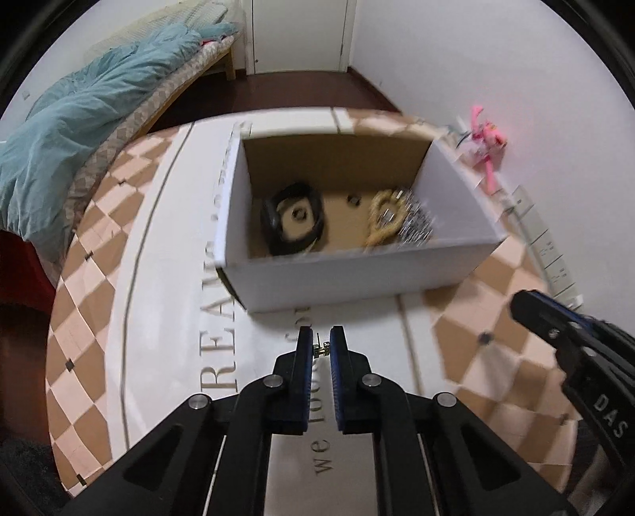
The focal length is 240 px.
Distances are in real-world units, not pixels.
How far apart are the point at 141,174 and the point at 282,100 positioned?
141.2cm

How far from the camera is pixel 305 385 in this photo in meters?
0.076

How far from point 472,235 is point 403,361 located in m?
0.109

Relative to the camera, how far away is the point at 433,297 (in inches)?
7.22

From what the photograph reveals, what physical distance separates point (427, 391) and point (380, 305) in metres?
0.075

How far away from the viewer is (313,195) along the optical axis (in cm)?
20.2

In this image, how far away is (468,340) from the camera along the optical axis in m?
0.166

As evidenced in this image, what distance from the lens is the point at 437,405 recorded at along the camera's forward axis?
0.060 meters

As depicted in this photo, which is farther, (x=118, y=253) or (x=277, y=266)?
(x=118, y=253)

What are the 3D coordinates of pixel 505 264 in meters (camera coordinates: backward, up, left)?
(-0.207, 0.006, -0.199)

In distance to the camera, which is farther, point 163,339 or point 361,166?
point 361,166

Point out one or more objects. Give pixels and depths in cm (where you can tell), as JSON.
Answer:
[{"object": "black bracelet", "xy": [291, 222]}, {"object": "teal duvet", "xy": [79, 111]}, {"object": "small gold earring", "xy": [320, 348]}, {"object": "white cardboard box", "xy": [357, 274], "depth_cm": 13.5}, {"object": "white lettered band", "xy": [178, 318]}, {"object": "beaded bracelet", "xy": [381, 218]}]

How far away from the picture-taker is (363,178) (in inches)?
8.67

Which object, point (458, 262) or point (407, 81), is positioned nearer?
point (458, 262)

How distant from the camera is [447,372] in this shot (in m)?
0.154

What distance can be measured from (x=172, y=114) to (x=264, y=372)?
5.995 feet

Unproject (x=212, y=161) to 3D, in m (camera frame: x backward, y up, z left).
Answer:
(-0.250, 0.128, 0.128)

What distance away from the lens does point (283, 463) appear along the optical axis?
0.118 meters
